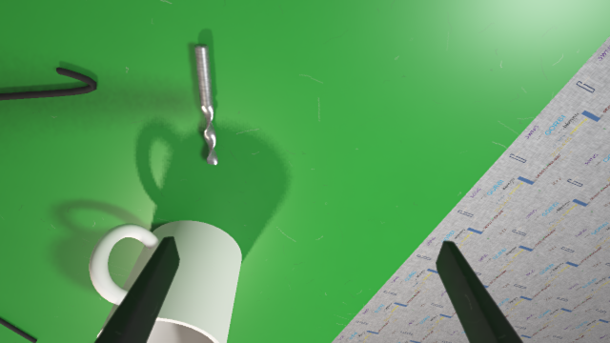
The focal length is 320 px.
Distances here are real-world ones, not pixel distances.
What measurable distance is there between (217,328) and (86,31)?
0.658 ft

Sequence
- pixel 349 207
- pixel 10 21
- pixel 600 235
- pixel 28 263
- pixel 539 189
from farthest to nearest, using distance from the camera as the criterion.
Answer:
pixel 600 235 > pixel 539 189 > pixel 28 263 > pixel 349 207 > pixel 10 21

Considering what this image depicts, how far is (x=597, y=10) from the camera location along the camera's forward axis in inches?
7.11

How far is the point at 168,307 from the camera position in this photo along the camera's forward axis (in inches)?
8.00

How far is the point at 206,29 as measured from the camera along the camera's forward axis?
0.599ft

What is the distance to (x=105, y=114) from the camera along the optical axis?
0.693 ft

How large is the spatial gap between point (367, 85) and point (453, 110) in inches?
2.44

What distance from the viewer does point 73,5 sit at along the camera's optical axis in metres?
0.174

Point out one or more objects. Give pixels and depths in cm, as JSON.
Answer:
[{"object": "mug", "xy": [192, 286], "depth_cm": 22.0}]

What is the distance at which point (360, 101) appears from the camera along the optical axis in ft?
0.686

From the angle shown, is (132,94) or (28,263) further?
(28,263)

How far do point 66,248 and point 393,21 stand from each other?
0.319 m

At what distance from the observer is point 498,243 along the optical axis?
1559mm

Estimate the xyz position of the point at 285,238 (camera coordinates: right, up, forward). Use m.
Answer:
(-0.017, -0.059, 0.281)

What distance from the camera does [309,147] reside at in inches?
8.98

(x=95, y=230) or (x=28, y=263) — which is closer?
(x=95, y=230)

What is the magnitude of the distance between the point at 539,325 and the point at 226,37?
2.571 metres

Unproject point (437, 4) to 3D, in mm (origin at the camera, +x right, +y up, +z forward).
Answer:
(74, 93, 178)
